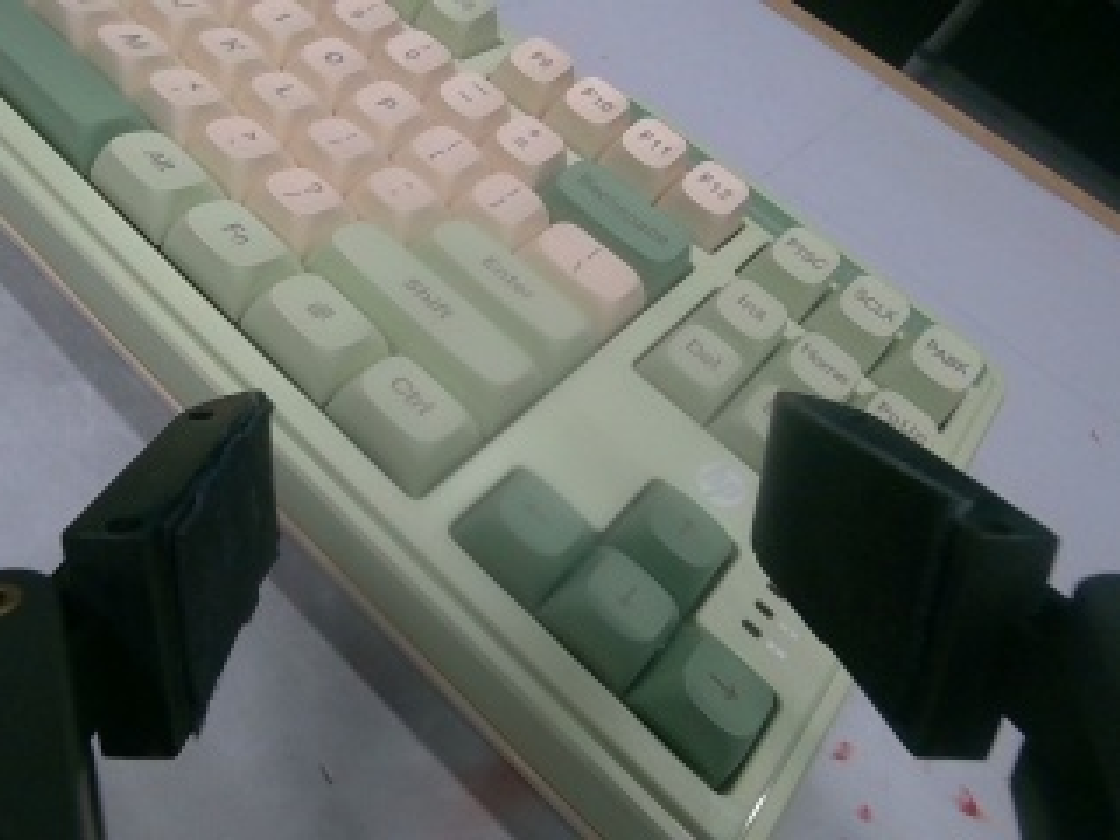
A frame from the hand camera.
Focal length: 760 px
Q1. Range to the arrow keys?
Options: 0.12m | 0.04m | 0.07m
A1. 0.12m

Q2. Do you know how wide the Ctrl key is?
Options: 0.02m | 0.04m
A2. 0.02m

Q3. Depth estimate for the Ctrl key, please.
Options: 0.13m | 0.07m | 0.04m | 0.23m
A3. 0.13m

